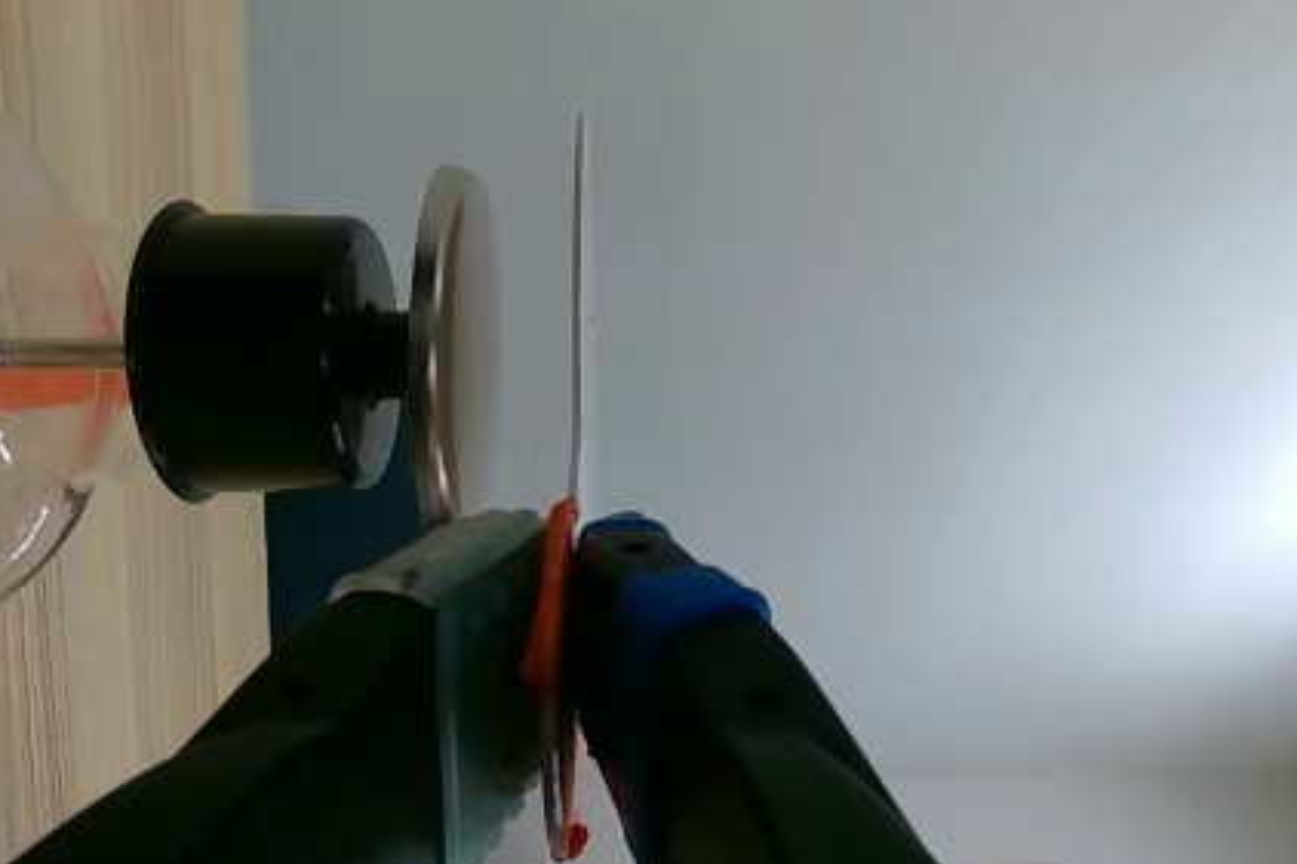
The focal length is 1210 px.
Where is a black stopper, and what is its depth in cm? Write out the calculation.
Pixel: (268, 336)
Edges: (257, 216), (277, 486)
Size in pixels = √((277 − 257)² + (486 − 216)²) = 271 px
Physical size ≈ 3.5 cm
Distance = focal length × physical size ÷ size in pixels = 1210 × 3.5 ÷ 271 = 15.6 cm
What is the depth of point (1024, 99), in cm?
114.5
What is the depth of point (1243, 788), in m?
2.768
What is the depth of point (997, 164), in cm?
121.6
